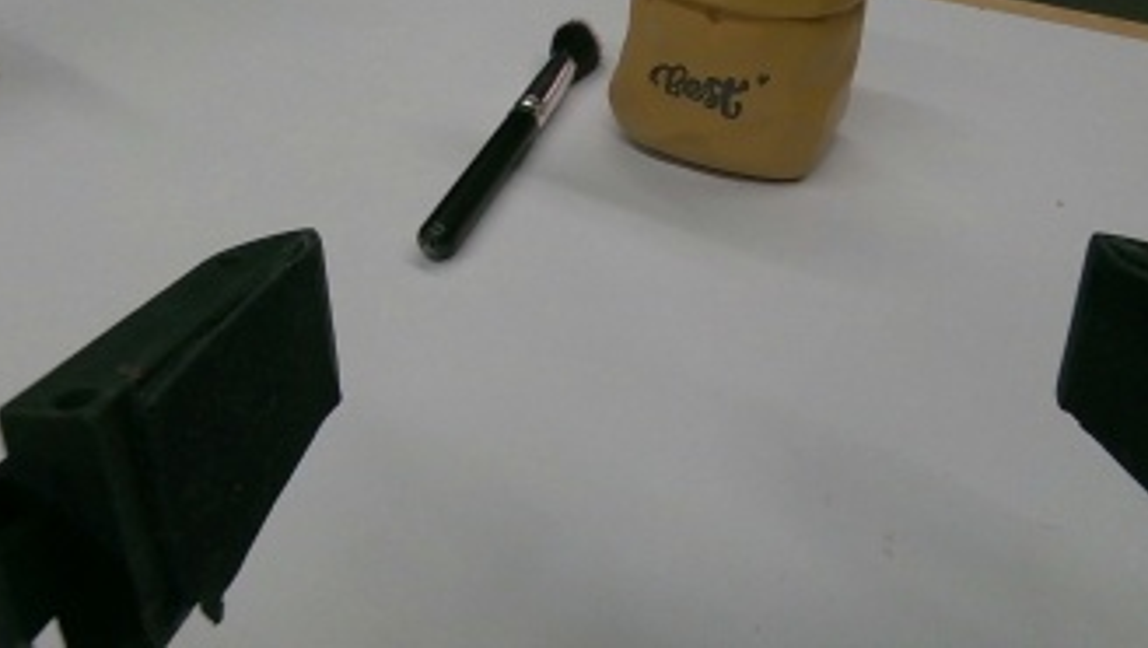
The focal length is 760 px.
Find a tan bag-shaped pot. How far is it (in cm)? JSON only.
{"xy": [729, 85], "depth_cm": 23.5}
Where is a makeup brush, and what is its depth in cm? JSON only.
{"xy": [572, 64], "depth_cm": 30.5}
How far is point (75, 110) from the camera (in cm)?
29.2
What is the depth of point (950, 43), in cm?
36.3
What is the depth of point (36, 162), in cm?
26.1
